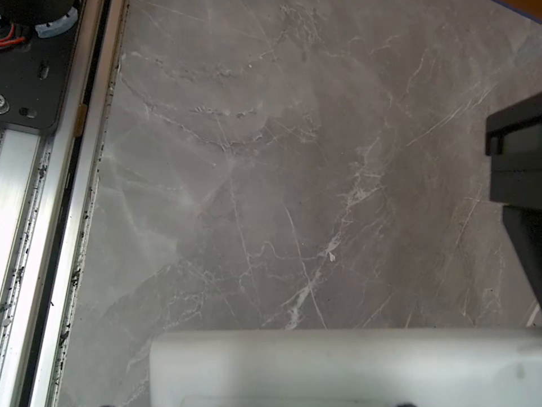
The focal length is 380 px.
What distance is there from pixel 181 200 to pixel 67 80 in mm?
120

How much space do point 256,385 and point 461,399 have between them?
0.161 ft

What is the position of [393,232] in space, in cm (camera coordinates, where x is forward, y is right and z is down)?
(37.0, 11.9, 2.7)

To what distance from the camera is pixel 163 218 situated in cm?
28.4

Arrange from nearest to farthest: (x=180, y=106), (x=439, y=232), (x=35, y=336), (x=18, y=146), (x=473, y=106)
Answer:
(x=35, y=336)
(x=18, y=146)
(x=180, y=106)
(x=439, y=232)
(x=473, y=106)

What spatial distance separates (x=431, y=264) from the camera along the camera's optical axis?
1.240 feet

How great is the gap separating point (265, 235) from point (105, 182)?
129 mm

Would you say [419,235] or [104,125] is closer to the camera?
[104,125]

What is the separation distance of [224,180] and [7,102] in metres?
0.16

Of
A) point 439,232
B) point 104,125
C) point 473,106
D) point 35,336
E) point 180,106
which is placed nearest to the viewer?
point 35,336

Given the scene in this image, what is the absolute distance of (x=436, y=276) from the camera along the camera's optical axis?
1.233 ft

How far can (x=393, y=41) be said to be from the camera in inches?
17.98

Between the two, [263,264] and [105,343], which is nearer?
[105,343]

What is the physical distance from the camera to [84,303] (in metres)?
0.25

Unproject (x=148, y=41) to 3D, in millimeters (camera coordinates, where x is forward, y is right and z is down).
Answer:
(324, -105, -130)

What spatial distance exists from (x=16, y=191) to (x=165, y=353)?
0.21m

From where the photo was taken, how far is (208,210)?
300 millimetres

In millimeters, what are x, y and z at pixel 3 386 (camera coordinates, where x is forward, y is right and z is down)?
(221, -160, 102)

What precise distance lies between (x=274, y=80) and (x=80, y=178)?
19.3cm

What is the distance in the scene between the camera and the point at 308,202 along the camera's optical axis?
34.1 cm

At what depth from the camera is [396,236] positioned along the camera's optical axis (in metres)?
0.37

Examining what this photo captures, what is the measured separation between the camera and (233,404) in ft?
0.32

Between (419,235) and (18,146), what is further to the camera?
(419,235)
